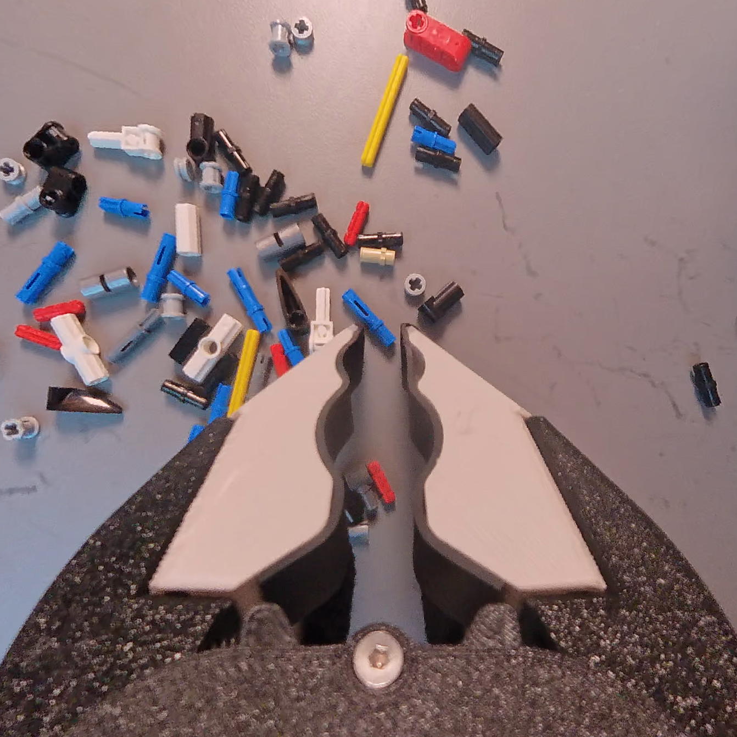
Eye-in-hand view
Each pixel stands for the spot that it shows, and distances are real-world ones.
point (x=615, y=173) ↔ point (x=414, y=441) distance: 0.122 m
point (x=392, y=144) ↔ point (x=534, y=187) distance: 0.053 m
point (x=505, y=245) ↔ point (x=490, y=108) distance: 0.049 m
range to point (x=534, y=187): 0.159 m
